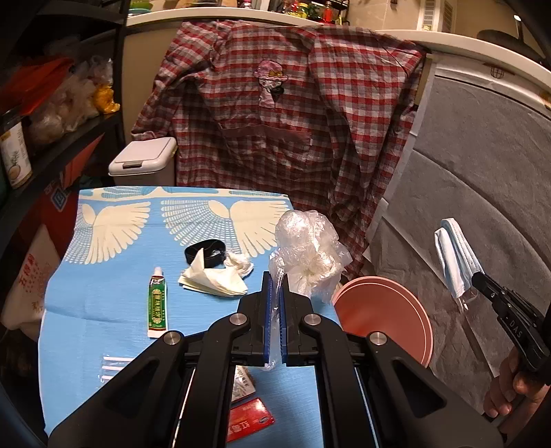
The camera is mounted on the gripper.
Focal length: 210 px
(1) farther from camera: pixel (221, 259) than pixel (202, 173)?
Solution: no
(2) how far behind the green tube at pixel (157, 303), depth-wise, is the plaid shirt at pixel (275, 120)? Answer in millimeters.
Solution: 334
(3) Find how much deeper the white lidded bin at pixel (144, 161) is than the blue table at pixel (103, 303) in this image. Answer in millimeters.
Solution: 278
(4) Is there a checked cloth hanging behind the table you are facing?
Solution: Yes, there is.
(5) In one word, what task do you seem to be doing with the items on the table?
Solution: Tidying
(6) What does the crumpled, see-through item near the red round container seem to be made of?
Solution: It seems to be made of clear plastic.
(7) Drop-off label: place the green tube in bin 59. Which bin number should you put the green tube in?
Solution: The green tube should go in bin 59.
(8) What's the range from the camera to the mask at pixel (454, 258)? Answer in millimeters.
Solution: 182
